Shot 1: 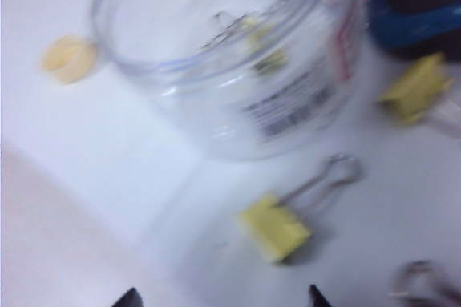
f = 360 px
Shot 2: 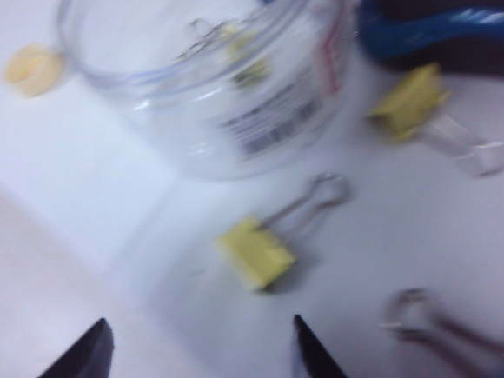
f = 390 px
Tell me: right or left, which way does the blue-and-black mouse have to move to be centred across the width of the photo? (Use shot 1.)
Left.
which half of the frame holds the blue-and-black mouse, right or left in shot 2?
Right.
